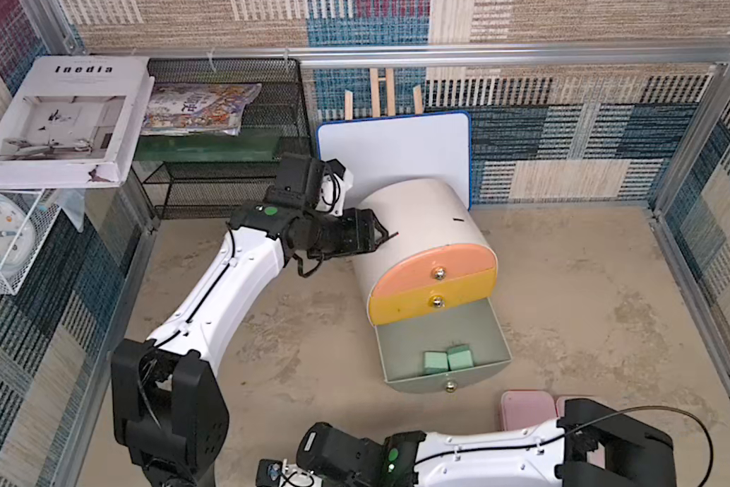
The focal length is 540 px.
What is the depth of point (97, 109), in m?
0.783
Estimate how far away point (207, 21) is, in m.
0.915
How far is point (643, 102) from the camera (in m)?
1.073
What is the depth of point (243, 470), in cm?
86.9
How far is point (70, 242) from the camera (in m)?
0.974
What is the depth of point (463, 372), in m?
0.906
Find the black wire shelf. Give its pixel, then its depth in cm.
(217, 134), 82.9 cm
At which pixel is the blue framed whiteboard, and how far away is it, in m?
(436, 147), 1.069 m
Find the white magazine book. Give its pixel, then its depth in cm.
(72, 121), 76.4 cm
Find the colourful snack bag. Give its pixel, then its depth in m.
(205, 108), 0.855 m
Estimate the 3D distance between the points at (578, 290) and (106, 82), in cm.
93.5
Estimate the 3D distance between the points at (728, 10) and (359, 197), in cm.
71.3
